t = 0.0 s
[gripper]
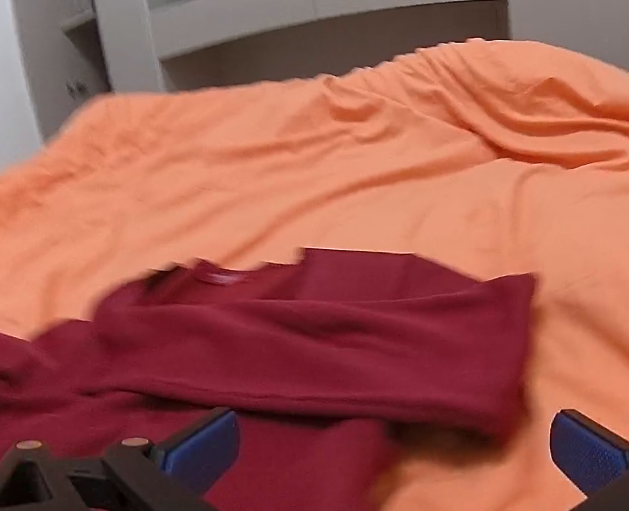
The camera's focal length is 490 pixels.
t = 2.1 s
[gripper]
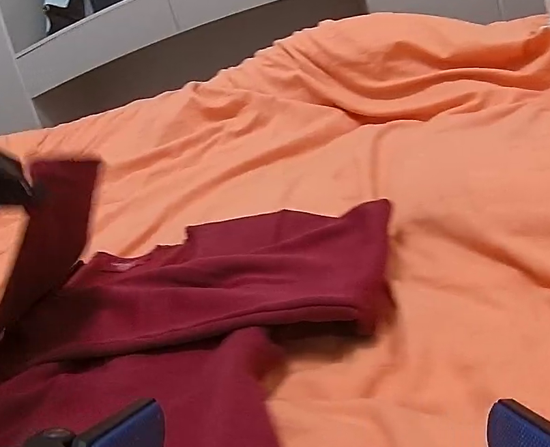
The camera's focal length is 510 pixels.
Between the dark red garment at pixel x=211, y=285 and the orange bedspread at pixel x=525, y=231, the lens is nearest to the orange bedspread.
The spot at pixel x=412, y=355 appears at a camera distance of 30.3 cm.
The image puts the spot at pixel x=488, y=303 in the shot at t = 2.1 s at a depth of 33.6 cm.
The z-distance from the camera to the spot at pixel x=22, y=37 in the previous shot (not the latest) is 177.0 cm.
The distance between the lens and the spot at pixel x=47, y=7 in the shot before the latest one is 186.3 cm.
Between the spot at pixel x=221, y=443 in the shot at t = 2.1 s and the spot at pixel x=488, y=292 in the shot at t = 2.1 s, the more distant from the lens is the spot at pixel x=488, y=292 in the shot at t = 2.1 s.
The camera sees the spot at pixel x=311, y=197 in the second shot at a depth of 58.3 cm.
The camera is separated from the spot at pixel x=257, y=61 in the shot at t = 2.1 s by 100.9 cm.
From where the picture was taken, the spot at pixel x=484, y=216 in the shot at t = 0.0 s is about 50.6 cm away.
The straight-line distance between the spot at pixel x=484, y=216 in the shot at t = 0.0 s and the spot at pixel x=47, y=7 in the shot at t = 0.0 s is 233.1 cm.
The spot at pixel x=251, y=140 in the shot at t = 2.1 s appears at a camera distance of 89.7 cm.
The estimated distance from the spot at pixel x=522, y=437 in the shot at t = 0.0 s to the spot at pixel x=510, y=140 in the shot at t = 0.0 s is 56.7 cm.
